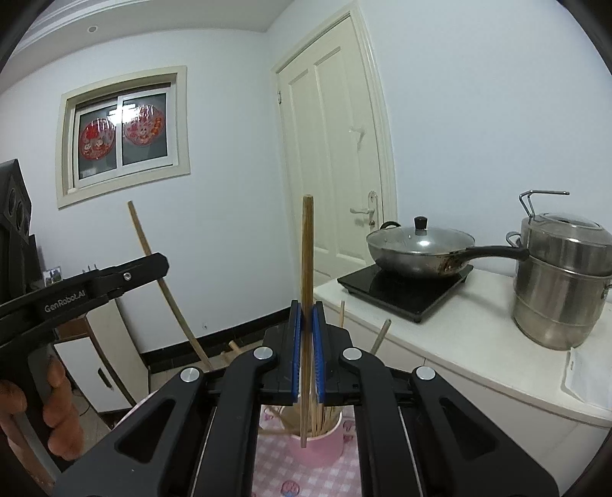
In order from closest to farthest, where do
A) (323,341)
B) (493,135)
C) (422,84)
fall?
(323,341) < (493,135) < (422,84)

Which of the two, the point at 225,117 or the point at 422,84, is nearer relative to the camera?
the point at 422,84

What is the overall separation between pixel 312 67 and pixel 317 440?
5.164ft

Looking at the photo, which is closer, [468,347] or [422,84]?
[468,347]

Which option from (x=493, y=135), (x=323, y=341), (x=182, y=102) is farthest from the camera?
(x=182, y=102)

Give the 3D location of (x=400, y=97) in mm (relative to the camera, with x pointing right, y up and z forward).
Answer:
(377, 600, 745)

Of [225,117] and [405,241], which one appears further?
[225,117]

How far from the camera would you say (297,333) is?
0.093m

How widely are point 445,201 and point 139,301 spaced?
1.808 meters

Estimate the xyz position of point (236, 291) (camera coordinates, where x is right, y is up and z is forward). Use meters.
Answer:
(-0.503, -0.311, 1.674)

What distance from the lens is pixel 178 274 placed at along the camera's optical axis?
1436 mm

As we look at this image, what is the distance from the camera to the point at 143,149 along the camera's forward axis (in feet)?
4.068

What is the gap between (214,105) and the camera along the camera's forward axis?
4.420 ft

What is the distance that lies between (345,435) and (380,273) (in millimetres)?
457

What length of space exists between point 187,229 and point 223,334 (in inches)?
32.38

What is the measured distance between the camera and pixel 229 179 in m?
1.514

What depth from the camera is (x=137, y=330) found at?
4.294ft

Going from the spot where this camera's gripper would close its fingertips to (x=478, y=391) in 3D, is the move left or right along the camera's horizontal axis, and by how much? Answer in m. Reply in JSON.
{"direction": "right", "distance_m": 0.295}

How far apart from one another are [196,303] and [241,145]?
115.4cm

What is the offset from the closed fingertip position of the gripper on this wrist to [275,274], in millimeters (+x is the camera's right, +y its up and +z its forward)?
(-231, -157, 1682)

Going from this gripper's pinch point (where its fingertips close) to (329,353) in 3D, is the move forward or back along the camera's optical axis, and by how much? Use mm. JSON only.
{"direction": "back", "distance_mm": 47}

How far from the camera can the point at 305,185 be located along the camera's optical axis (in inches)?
57.96

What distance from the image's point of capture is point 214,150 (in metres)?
1.422

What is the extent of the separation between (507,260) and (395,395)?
0.802 metres

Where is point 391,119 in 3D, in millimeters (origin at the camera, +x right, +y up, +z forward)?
(353, 528, 816)

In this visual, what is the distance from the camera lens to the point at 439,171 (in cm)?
71.5

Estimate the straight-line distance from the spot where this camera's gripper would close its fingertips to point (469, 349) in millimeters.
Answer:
401
